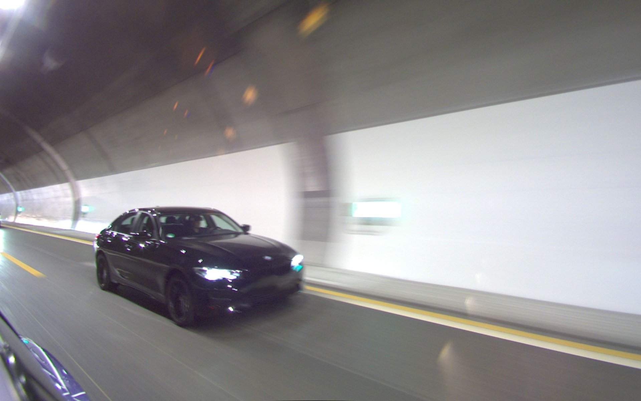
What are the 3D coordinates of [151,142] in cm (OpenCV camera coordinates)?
(-629, -213, 1276)

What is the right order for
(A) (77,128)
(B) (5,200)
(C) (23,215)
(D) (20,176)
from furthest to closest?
(B) (5,200) → (C) (23,215) → (D) (20,176) → (A) (77,128)

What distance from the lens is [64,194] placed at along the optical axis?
2293cm

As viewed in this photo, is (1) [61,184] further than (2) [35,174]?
No

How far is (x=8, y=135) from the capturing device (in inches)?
866

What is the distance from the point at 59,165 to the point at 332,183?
69.6 ft

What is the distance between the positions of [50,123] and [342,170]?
17.1 m

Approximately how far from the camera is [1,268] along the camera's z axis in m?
8.17

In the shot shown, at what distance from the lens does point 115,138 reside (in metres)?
14.3

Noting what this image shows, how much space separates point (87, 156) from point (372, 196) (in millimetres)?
16853

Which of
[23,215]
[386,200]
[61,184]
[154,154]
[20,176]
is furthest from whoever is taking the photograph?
[23,215]

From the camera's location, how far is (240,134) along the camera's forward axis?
9576 millimetres

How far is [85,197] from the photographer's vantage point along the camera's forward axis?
789 inches

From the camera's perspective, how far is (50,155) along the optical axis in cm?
2082

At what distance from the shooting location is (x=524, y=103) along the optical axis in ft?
17.0

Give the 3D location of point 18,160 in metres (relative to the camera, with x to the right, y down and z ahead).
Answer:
(-22.54, -2.89, 25.30)

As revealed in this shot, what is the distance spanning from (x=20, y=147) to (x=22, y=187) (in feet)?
34.9

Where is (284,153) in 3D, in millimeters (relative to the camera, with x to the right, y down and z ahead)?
(-816, -1162, 8706)

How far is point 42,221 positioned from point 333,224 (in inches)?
1151

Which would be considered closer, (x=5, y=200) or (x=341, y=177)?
(x=341, y=177)

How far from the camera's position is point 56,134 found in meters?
17.6

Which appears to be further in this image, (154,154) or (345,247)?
(154,154)

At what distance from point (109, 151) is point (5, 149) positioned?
16742mm
